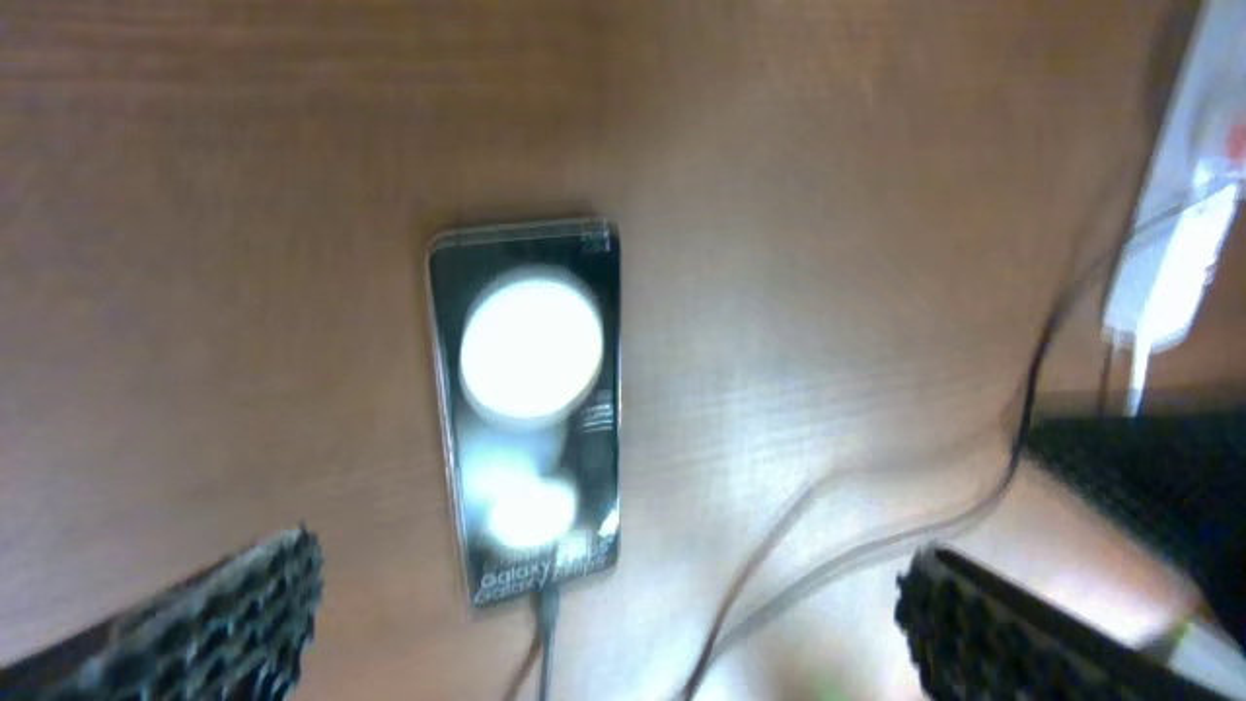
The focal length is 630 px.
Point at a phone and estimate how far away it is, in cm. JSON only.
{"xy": [520, 275], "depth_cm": 22.6}
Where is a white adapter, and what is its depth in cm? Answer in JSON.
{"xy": [1196, 176], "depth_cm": 35.7}
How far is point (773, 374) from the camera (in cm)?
30.4
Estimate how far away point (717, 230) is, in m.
0.261
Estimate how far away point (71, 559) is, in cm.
20.3
